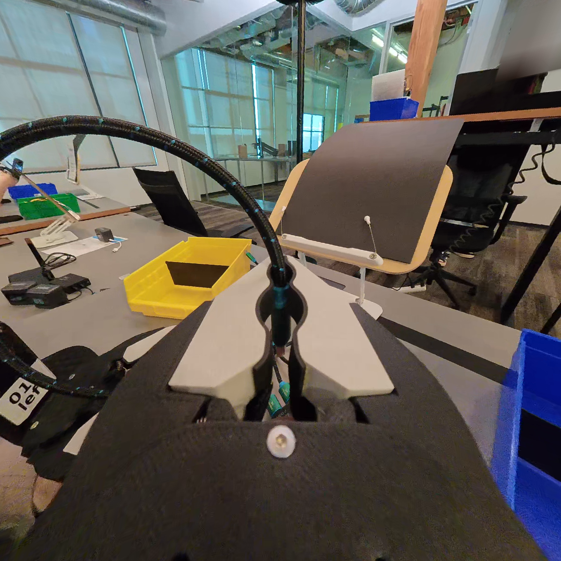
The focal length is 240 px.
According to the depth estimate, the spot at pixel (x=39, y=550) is 39 millimeters from the camera.
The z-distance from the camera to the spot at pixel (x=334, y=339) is 79 millimeters.
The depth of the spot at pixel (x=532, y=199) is 3117 millimeters.
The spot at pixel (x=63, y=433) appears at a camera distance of 165 millimeters.
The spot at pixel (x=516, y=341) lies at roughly 469 millimeters from the camera.
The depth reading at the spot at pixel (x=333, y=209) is 497 millimeters.
